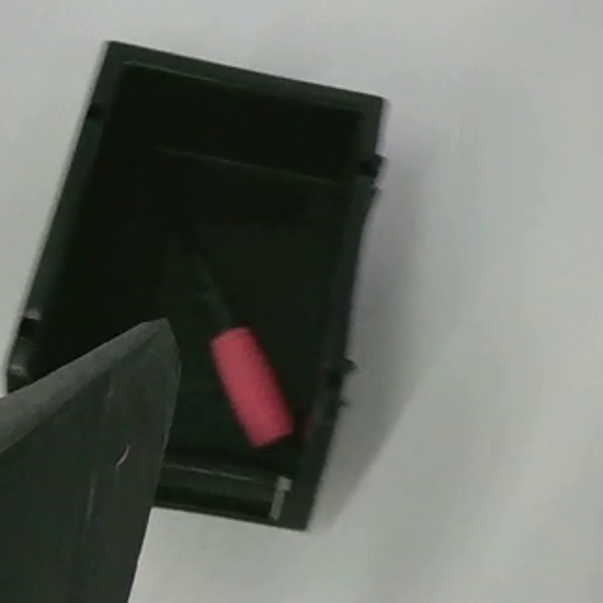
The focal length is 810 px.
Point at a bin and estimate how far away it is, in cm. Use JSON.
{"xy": [77, 214], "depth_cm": 30.9}
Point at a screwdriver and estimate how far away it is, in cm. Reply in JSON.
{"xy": [252, 380], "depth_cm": 34.5}
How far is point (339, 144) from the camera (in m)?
0.373
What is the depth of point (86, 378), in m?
0.110
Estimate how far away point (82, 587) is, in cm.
10.6
